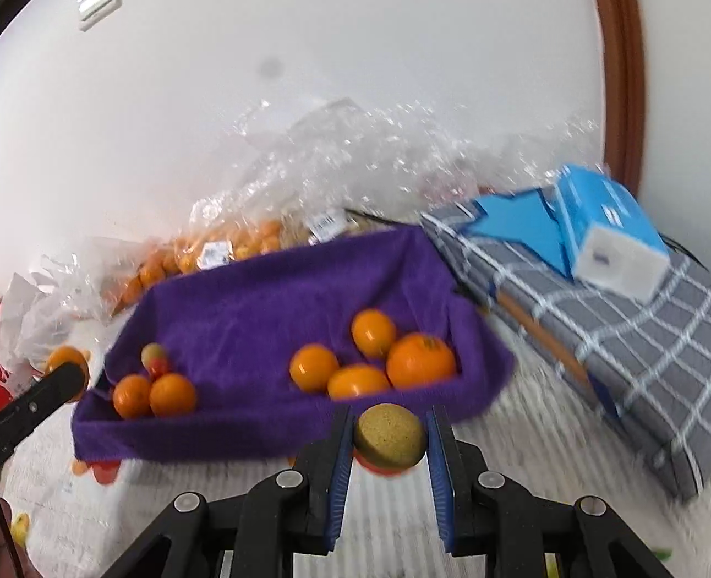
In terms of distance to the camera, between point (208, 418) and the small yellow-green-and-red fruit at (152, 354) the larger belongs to the small yellow-green-and-red fruit at (152, 354).
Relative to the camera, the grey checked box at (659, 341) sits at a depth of 7 inches.
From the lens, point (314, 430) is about 7 inches away.
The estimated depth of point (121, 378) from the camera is 10 inches.
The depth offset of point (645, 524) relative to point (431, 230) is -9 inches.
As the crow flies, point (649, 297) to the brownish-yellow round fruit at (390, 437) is 11 inches.
